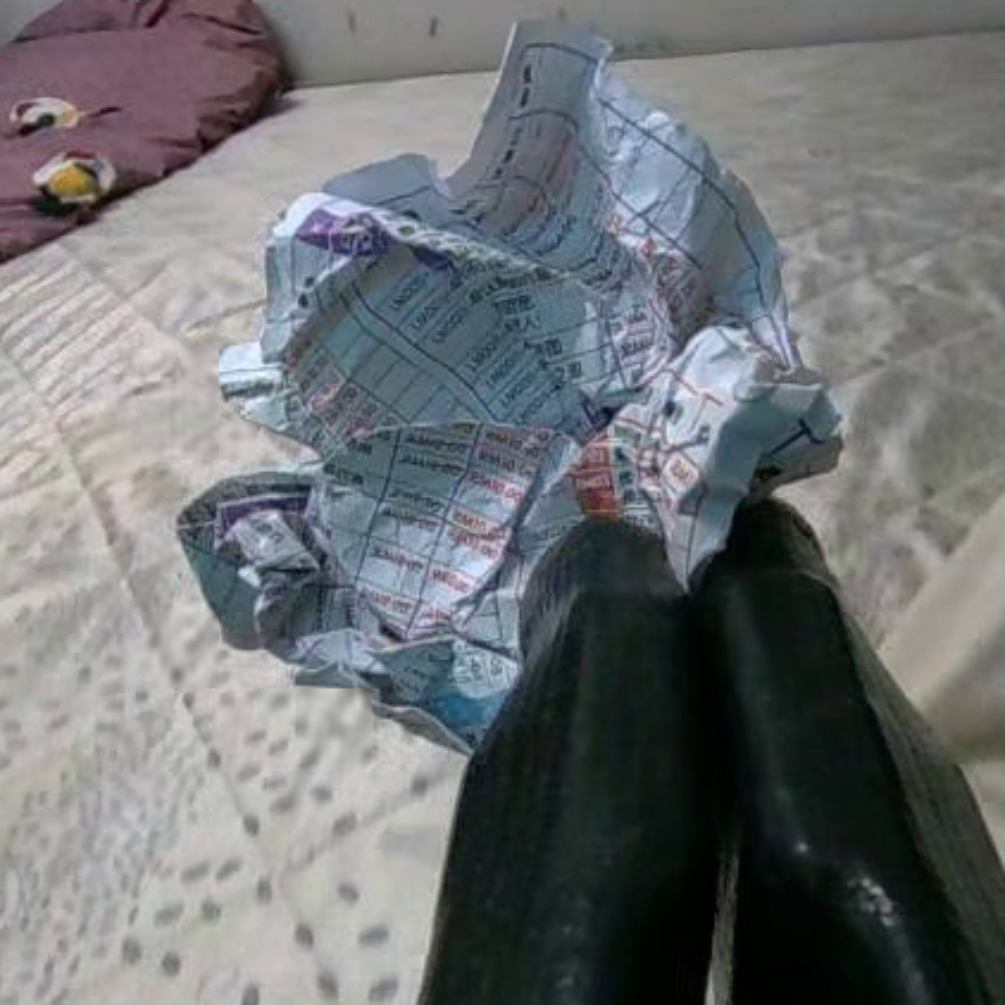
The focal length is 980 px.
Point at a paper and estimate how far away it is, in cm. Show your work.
Position in the image: (513, 348)
Edges: (215, 607), (746, 190)
Size in pixels = √((746 − 215)² + (607 − 190)²) = 675 px
Actual size ≈ 8.1 cm
Distance = focal length × actual size ÷ size in pixels = 980 × 8.1 ÷ 675 = 11.8 cm
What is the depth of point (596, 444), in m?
0.112
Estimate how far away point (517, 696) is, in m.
0.069
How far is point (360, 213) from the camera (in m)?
0.111
